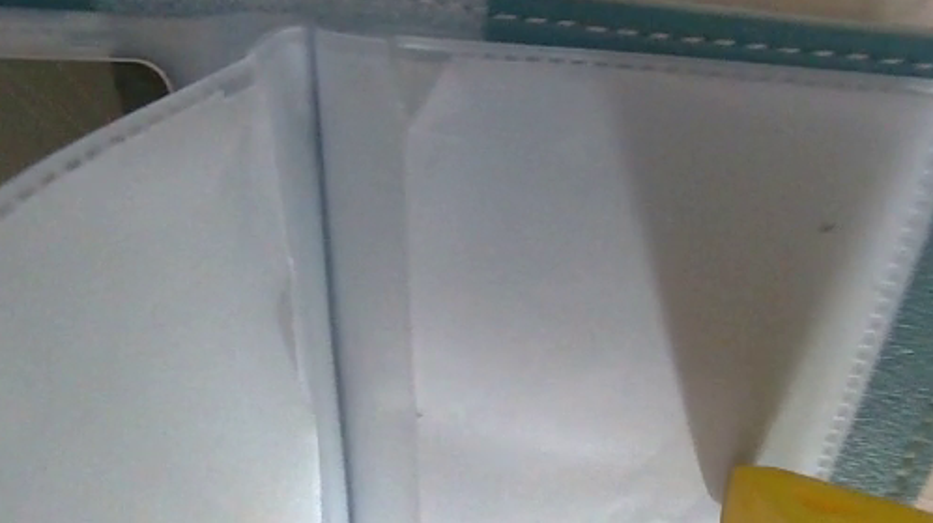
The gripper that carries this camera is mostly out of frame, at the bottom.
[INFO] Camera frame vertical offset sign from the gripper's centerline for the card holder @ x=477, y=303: Up.
